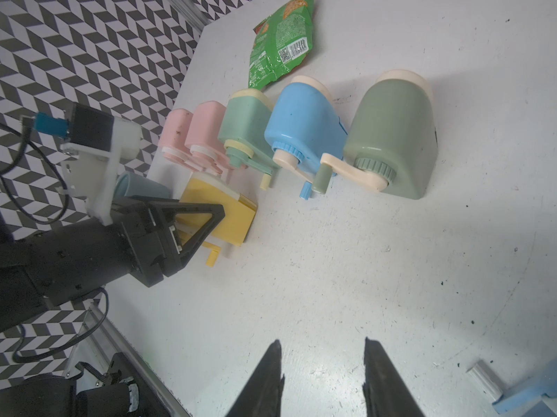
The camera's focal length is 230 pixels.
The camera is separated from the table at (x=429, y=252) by 18 cm.
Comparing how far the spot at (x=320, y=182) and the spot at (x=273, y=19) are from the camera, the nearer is the spot at (x=320, y=182).
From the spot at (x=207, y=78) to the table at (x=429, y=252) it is 55 cm.
